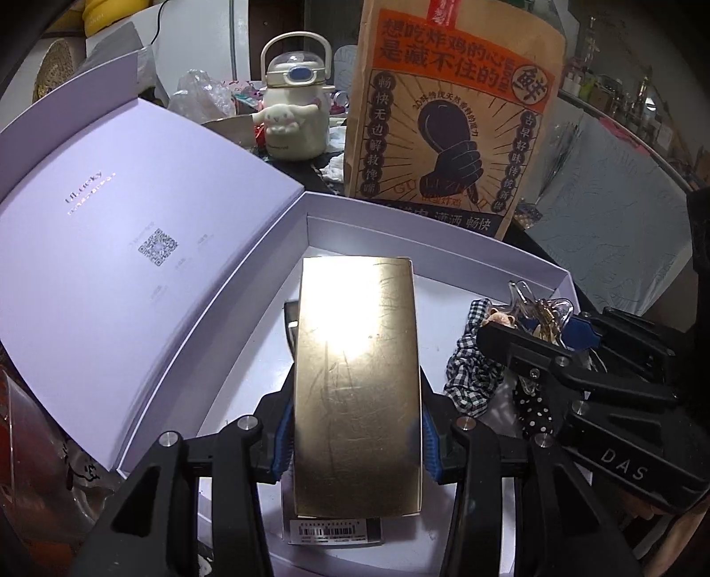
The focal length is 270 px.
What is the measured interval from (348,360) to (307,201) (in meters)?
0.152

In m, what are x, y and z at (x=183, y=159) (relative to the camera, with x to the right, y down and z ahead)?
(-0.123, -0.102, 0.149)

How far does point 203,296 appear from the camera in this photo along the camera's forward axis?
0.126 meters

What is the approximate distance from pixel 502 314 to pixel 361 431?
0.094 meters

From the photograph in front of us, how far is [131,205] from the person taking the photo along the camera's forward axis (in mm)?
118

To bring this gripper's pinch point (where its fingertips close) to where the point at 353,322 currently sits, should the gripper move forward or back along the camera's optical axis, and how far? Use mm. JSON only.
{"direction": "back", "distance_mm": 33}

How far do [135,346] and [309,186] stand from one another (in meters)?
0.274

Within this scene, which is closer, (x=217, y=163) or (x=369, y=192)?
(x=217, y=163)

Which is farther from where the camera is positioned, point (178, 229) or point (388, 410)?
point (178, 229)

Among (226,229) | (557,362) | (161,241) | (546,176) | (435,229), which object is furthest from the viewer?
(546,176)

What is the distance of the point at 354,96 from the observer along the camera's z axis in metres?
0.145

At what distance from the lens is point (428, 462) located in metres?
0.071

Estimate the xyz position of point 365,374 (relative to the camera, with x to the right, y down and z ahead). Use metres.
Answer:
(0.004, 0.025, 0.089)

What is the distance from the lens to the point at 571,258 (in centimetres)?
55.4

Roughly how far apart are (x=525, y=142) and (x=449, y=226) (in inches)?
3.96

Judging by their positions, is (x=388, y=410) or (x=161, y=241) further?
(x=161, y=241)

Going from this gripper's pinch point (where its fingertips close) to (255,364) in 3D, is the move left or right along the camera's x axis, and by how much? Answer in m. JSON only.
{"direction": "left", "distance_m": 0.064}

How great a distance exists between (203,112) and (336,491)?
14.55 inches

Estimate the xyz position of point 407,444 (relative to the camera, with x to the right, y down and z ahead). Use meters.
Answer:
(0.017, 0.047, 0.078)

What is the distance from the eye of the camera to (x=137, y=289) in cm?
10.8

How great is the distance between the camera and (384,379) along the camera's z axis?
3.49 inches

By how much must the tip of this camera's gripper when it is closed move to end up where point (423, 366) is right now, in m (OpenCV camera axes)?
(0.047, 0.010, 0.043)

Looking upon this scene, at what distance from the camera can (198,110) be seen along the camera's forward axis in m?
0.224

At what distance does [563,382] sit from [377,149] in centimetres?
17.9

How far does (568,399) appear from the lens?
0.070 metres

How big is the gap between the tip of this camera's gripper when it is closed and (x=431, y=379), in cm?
6.6

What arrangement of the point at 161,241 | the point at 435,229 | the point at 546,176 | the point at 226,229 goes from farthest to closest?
the point at 546,176
the point at 435,229
the point at 226,229
the point at 161,241
